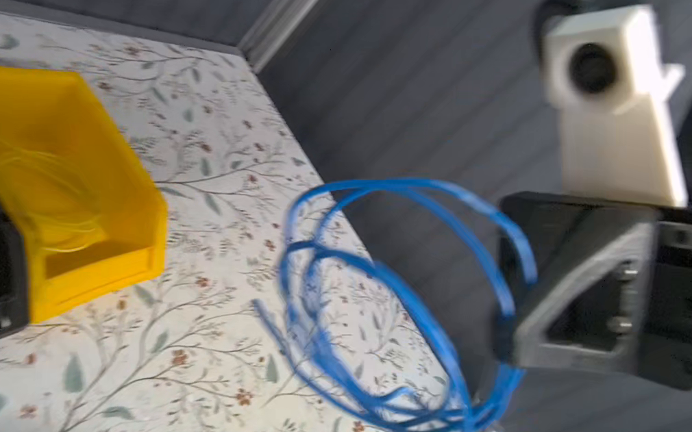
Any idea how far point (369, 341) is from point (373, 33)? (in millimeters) roughly 484 mm
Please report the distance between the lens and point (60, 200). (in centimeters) roughly 45.1 cm
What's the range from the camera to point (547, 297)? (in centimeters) roughly 15.7 cm
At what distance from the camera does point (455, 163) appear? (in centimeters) roughly 77.2 cm
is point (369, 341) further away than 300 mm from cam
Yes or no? yes
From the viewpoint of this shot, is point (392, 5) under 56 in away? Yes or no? yes
